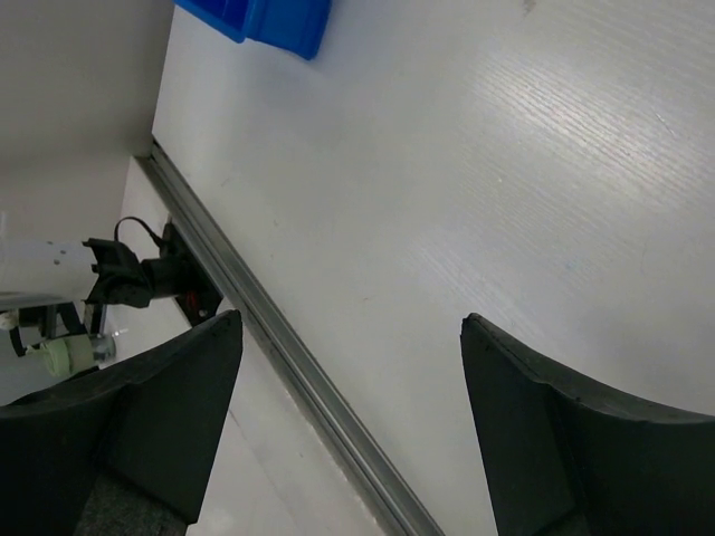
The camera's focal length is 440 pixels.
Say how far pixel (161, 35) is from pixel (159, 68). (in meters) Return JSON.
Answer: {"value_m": 0.05}
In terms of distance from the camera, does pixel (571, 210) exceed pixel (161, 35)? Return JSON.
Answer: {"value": false}
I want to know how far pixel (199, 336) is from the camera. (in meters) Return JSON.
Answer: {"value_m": 0.12}
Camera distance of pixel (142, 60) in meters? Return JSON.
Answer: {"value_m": 0.72}
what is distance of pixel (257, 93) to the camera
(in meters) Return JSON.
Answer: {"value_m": 0.53}
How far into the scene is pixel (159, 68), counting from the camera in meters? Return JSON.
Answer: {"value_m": 0.74}
